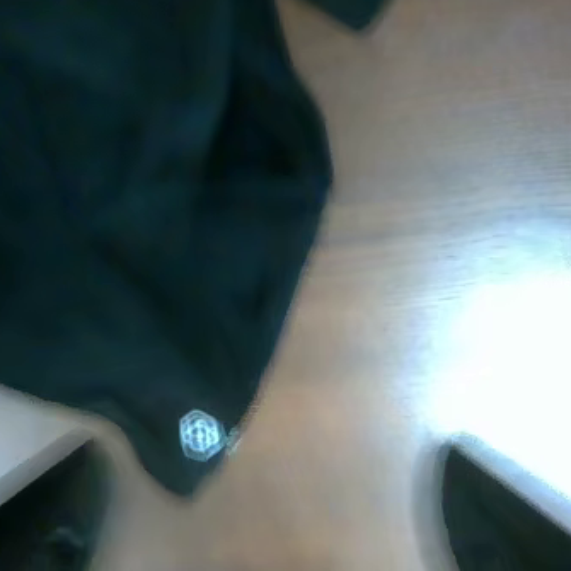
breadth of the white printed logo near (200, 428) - 2.5 centimeters
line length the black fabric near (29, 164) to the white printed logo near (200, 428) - 15.5 centimeters
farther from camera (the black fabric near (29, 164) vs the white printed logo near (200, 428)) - The white printed logo
